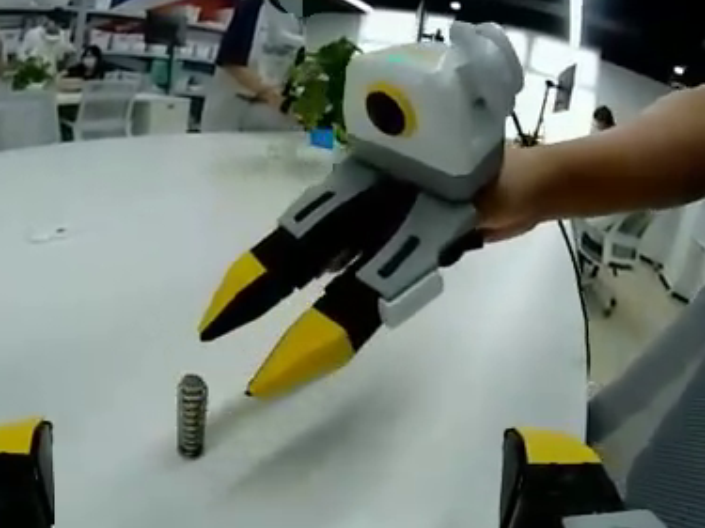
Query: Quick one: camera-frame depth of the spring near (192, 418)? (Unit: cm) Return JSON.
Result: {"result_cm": 18.6}
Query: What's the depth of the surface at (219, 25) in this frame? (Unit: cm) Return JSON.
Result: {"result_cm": 459.5}
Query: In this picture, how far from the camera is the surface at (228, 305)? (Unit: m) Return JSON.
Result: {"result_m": 0.177}
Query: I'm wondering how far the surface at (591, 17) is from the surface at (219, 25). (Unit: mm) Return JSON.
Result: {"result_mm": 4928}
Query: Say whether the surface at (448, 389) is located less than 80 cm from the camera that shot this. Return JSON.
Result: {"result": true}
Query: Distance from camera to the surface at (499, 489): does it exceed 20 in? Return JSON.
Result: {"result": false}
